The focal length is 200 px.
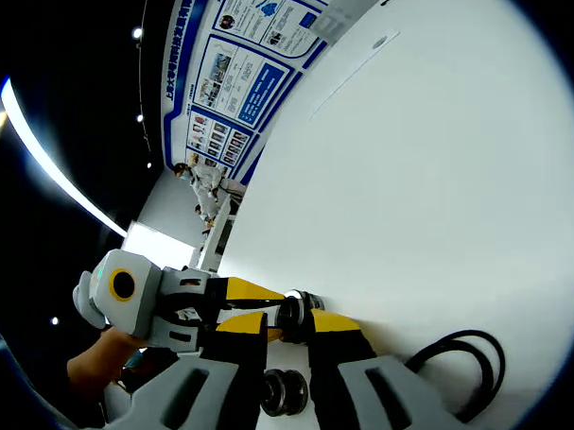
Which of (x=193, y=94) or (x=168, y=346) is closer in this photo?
(x=168, y=346)

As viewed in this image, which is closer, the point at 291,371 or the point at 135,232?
the point at 291,371

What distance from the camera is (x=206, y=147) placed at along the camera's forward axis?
3202 mm

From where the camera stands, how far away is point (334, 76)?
1.235 feet

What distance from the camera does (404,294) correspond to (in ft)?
0.27

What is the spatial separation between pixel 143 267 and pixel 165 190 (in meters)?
4.68

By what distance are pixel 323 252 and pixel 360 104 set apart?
0.602 feet

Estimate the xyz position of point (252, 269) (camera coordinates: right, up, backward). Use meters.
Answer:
(-0.057, -0.089, -0.313)

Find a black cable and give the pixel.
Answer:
(485, 372)

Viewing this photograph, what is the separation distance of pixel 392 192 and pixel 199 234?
4.40 meters

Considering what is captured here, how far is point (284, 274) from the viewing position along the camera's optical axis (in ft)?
0.68

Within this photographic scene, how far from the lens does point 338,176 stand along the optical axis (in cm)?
19.1

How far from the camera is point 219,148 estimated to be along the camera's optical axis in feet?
10.43

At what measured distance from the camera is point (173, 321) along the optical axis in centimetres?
13.4

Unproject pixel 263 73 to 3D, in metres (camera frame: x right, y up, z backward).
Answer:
(-0.264, 1.584, -1.817)

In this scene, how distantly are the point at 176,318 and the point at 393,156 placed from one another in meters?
0.22

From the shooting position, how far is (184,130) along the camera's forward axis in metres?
2.85

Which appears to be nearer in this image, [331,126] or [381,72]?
[381,72]
